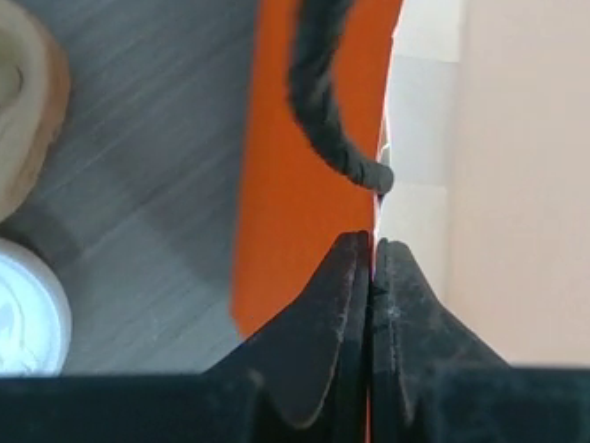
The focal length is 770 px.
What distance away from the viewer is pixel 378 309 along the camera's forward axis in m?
0.101

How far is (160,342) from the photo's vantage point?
41.9cm

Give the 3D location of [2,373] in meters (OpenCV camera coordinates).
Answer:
(-0.133, 0.069, 0.375)

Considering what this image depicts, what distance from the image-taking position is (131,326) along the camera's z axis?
41.7 cm

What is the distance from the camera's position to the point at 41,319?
14.71 inches

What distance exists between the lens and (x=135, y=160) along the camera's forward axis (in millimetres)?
412

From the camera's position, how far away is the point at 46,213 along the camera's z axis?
1.338ft

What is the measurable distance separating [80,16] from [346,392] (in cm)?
36.7

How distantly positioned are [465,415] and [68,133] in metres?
0.397

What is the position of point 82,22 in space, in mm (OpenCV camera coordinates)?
(-109, -104, 404)

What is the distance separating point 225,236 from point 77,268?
7.7 centimetres

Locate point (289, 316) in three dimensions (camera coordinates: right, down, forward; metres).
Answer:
(0.000, 0.012, 0.100)

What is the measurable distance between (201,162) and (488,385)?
0.388 m

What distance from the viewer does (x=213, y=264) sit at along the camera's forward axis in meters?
0.420

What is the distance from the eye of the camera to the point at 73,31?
1.327 ft

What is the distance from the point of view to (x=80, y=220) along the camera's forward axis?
41.0 centimetres
